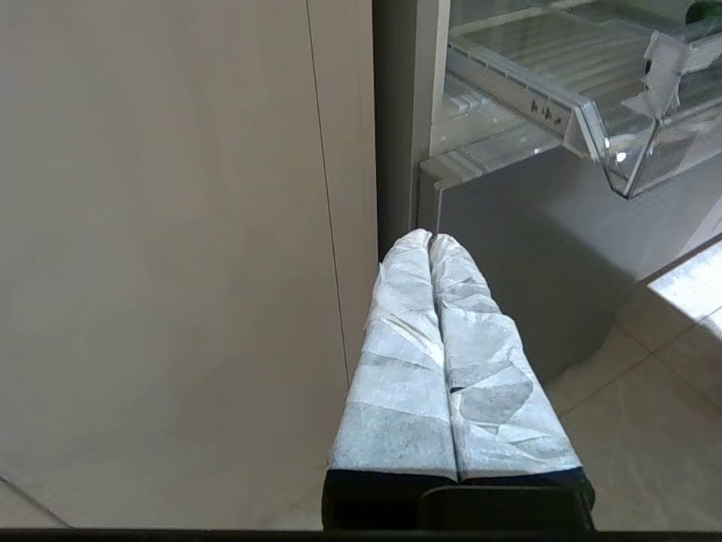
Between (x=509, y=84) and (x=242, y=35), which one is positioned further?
(x=509, y=84)

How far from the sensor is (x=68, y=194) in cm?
43.5

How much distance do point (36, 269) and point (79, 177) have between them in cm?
10.6

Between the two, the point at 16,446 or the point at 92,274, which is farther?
the point at 16,446

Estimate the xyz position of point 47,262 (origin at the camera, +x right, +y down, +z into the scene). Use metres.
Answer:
(-0.291, -0.008, 0.467)

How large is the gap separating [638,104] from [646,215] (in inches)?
23.15

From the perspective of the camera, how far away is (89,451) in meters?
0.664

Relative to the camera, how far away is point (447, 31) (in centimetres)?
51.0

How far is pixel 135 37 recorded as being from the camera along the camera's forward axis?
382mm

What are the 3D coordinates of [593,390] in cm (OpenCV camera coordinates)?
(59.8, 30.6, 122.7)

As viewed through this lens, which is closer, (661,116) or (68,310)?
(661,116)

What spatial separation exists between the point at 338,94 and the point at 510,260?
362 mm

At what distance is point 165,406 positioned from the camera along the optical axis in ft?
2.238

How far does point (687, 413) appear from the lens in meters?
1.160

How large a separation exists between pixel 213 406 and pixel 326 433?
305mm

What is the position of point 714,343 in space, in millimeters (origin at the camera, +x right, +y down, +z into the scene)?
(973, 200, 1294)

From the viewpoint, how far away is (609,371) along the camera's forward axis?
1261 mm

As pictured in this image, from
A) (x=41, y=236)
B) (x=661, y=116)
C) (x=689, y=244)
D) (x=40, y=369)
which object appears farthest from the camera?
(x=689, y=244)

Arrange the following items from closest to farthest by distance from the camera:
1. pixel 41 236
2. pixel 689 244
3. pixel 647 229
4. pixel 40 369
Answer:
1. pixel 41 236
2. pixel 40 369
3. pixel 647 229
4. pixel 689 244

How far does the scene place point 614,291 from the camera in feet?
3.454

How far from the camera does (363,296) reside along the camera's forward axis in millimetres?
753

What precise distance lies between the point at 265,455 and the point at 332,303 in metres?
0.367

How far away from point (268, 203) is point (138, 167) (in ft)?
0.461
